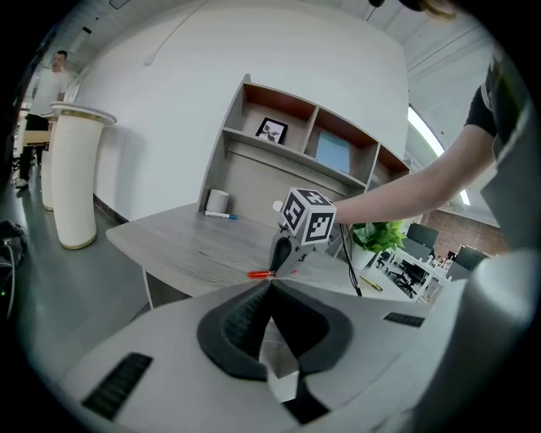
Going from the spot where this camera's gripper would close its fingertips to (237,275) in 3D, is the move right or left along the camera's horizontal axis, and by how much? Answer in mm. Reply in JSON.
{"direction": "left", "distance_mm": 71}

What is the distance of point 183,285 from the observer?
6.66 inches

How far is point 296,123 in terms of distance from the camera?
0.52m

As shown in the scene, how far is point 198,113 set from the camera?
0.51 m

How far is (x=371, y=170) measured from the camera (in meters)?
0.43

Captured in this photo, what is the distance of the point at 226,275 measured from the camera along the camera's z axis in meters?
0.23

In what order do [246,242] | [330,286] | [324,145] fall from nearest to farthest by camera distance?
[330,286]
[246,242]
[324,145]

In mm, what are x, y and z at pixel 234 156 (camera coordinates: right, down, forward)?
(-156, -258, 548)

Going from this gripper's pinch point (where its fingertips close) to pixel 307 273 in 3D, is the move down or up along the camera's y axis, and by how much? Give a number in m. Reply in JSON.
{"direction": "down", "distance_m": 0.118}

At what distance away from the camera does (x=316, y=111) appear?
0.38 metres

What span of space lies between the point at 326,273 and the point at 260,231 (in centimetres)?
29.4

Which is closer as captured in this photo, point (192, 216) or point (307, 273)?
point (307, 273)

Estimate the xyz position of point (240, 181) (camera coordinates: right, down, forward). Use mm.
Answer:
(-130, -147, 575)

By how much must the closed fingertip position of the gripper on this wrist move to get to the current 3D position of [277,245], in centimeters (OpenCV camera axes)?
(1.3, 2.3, 18.4)

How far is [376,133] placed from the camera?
1.666 ft

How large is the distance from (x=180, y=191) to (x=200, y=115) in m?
0.41

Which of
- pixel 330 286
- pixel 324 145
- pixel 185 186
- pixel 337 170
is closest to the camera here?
pixel 330 286

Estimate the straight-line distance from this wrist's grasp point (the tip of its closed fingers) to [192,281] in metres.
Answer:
0.17

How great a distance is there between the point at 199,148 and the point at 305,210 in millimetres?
625

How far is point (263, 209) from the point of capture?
0.61 meters

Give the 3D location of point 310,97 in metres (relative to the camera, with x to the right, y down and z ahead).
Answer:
(0.207, -0.570, 0.485)

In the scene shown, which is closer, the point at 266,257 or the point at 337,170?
the point at 266,257

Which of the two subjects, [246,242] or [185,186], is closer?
[246,242]

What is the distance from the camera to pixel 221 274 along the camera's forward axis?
228 mm

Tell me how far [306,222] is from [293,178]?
42.6 cm

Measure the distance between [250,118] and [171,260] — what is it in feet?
2.02

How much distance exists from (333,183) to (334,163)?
0.400 ft
